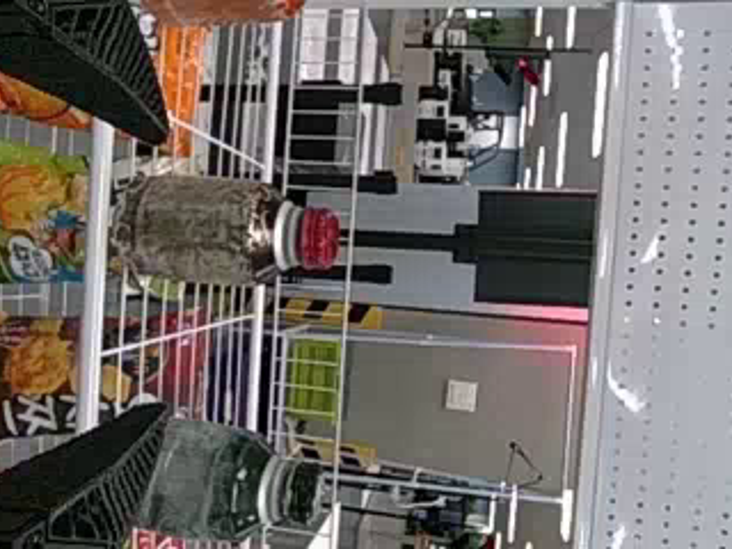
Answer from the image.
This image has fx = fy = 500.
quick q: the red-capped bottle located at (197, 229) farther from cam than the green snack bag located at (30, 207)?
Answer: nope
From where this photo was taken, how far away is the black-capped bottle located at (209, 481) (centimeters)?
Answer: I'd estimate 30.2cm.
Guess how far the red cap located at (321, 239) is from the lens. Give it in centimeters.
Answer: The camera is 29.3cm from the red cap located at (321, 239).
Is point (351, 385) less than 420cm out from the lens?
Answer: yep
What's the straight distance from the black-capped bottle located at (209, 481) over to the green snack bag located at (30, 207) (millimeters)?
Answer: Roughly 344mm in a straight line.
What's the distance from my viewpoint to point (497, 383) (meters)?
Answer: Depth: 2.050m.
